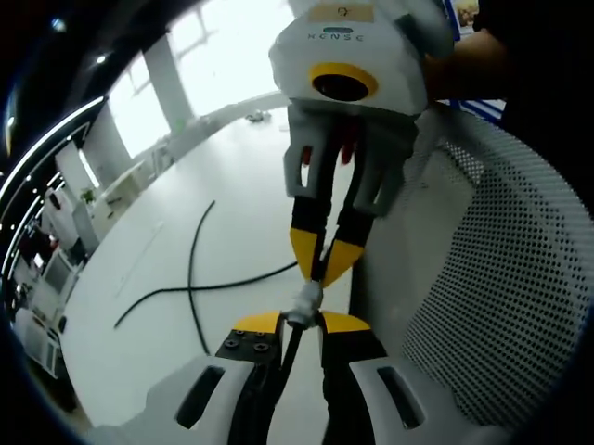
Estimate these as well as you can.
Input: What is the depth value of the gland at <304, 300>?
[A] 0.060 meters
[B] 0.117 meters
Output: B
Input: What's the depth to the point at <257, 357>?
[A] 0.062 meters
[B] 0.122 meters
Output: A
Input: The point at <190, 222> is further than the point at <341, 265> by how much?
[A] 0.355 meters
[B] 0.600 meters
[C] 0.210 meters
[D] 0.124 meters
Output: A
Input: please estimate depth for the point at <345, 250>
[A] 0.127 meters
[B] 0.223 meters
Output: A
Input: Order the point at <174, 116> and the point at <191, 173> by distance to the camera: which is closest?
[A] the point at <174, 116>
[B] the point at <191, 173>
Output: B
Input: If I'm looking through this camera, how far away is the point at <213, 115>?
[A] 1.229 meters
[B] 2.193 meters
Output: B
